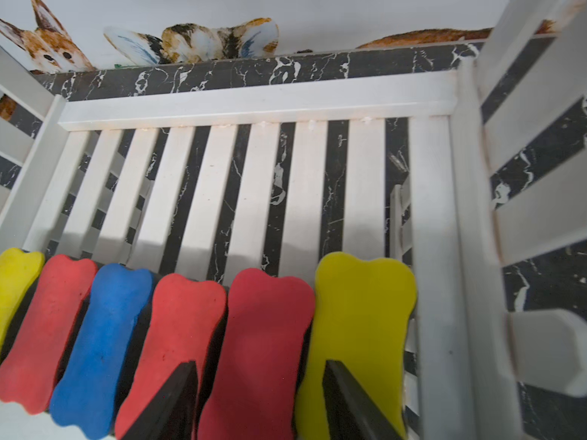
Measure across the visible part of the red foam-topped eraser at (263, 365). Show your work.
Real size ~ 3.2 cm
Opposite edges: (219, 359), (299, 371)
Size in the image = sqrt((299 - 219)**2 + (371 - 359)**2) = 81 px
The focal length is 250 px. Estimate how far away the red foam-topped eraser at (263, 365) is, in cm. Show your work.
Depth = focal length * real size / size in the image = 250 * 3.2 / 81 = 9.9 cm
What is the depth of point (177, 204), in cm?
17.5
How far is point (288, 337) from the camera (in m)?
0.10
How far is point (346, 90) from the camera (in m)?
0.15
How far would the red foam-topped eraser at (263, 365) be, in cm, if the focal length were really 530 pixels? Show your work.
Depth = focal length * real size / size in the image = 530 * 3.2 / 81 = 20.9 cm
